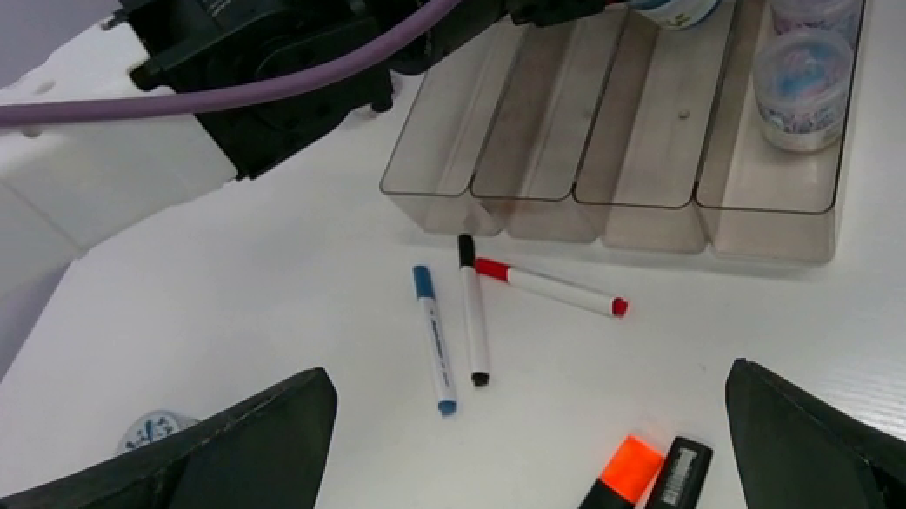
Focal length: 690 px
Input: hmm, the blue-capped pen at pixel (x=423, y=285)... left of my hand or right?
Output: Left.
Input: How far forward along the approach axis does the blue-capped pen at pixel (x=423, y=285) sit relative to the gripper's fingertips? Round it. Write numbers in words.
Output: Ten inches.
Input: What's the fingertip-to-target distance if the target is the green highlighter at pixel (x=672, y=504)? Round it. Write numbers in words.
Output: Ten inches.
